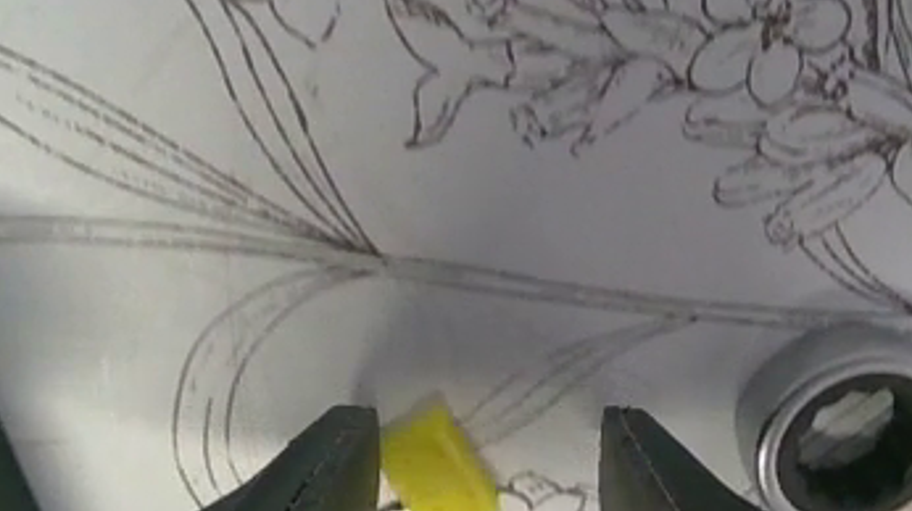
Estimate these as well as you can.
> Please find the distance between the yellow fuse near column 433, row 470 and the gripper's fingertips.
around 0.010 m
